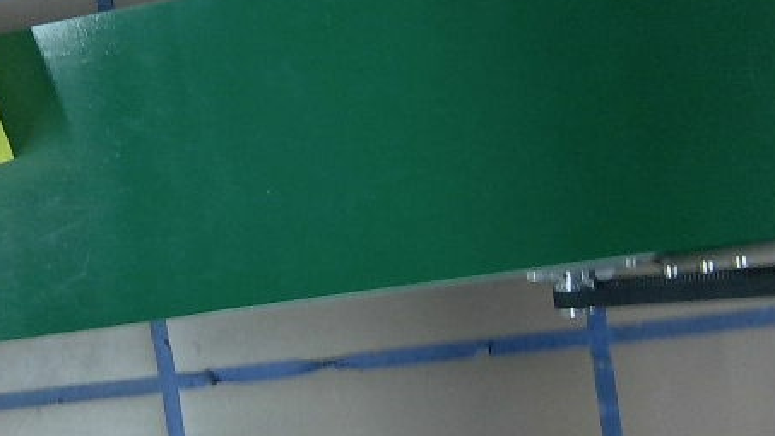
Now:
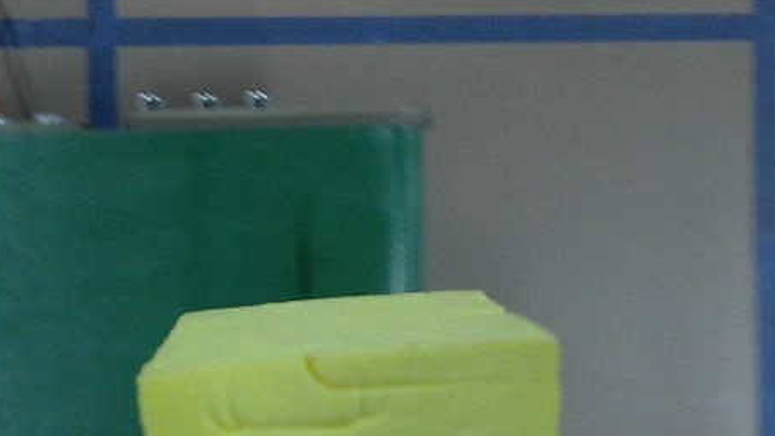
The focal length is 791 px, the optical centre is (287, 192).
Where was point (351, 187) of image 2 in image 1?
out of view
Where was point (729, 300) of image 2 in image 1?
out of view
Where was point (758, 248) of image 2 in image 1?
out of view
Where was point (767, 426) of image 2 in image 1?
out of view
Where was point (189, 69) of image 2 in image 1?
out of view
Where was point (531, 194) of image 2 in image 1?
out of view
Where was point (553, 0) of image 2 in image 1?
out of view
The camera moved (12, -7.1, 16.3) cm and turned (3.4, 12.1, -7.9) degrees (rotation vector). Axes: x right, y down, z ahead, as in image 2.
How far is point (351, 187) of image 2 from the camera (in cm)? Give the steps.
Same point in image 1: out of view, so can't triangulate
Depth ≈ 20.8 cm
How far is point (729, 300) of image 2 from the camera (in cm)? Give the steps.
Same point in image 1: out of view, so can't triangulate
Depth ≈ 28.5 cm
